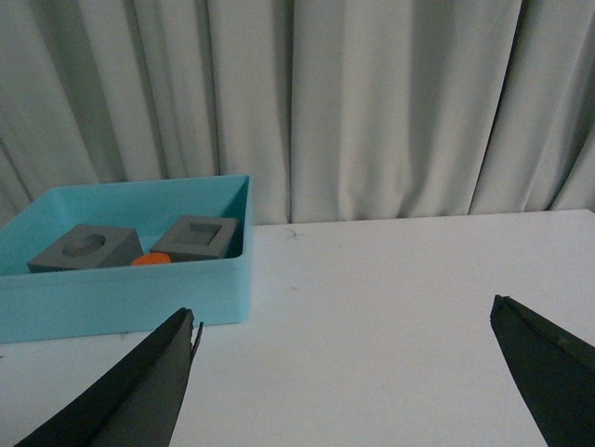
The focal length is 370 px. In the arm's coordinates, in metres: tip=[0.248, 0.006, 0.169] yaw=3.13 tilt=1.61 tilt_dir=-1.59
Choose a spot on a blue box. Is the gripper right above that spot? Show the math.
Blue box: at (72, 303)
Where the gripper would land: below the picture
Gap right in the picture ≈ -0.263 m
Gap up in the picture ≈ 0.243 m
Picture right, in the arm's axes = (cos(yaw), sin(yaw)) = (cos(3.13), sin(3.13)) = (-1.000, 0.012)
Picture up, in the arm's axes = (-sin(yaw), cos(yaw)) = (-0.012, -1.000)
Move = gap right · picture right + gap up · picture up = -0.263 · (-1.000, 0.012) + 0.243 · (-0.012, -1.000) = (0.260, -0.246) m
New position = tip + move = (0.248, 0.006) + (0.260, -0.246) = (0.508, -0.240) m
Length of the move = √(0.260² + (-0.246)²) = 0.358 m
Lined up (within 0.02 m)? 0.358 ≥ 0.02, so no
